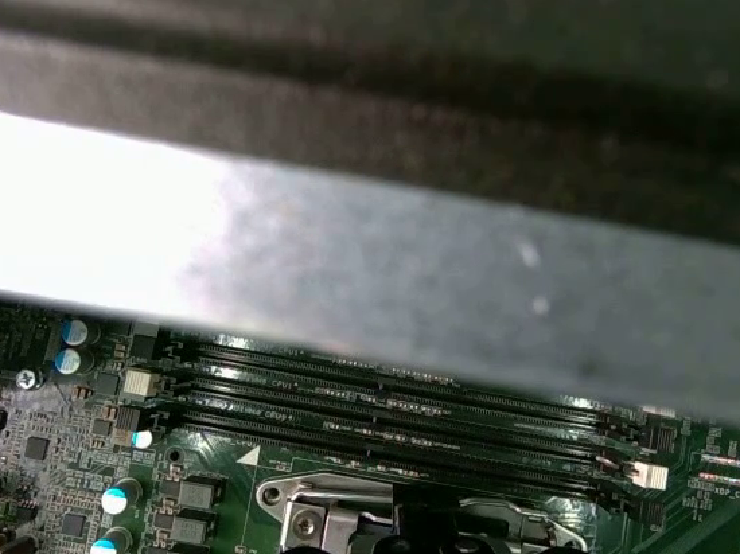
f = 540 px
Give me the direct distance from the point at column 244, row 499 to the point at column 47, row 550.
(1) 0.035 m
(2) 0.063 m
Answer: 2
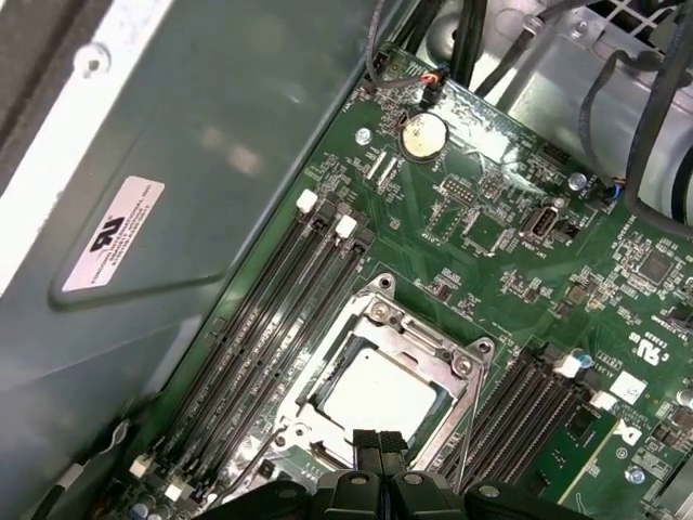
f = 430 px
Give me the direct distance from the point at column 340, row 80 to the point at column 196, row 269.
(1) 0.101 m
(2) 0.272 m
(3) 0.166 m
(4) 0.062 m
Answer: 1
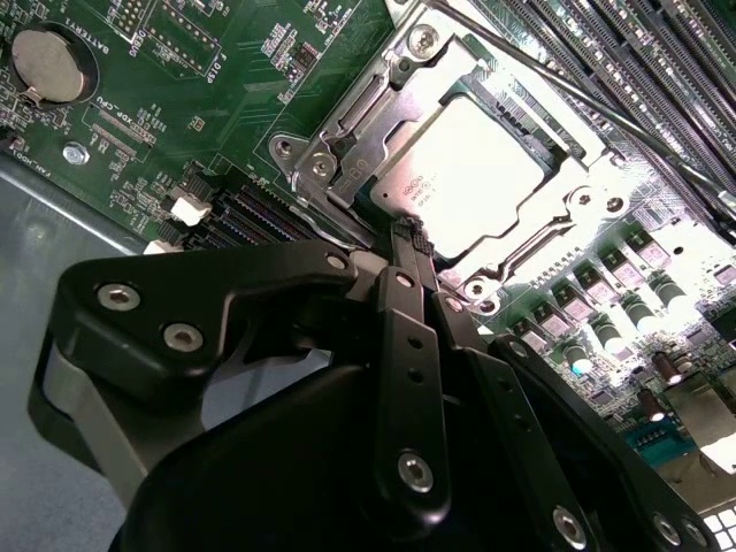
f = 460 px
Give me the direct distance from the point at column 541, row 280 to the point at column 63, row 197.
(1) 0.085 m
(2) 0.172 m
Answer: 2
